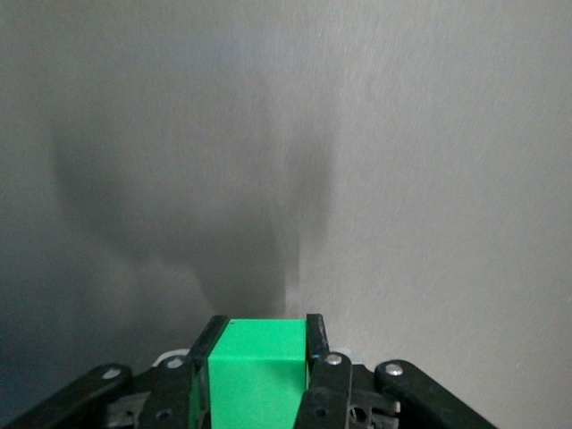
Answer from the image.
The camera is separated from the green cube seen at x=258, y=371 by 123mm.
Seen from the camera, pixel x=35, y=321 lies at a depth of 191mm.
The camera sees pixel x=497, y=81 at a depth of 179mm.
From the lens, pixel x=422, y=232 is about 191mm away.
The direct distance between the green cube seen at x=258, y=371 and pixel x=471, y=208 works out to 143mm.
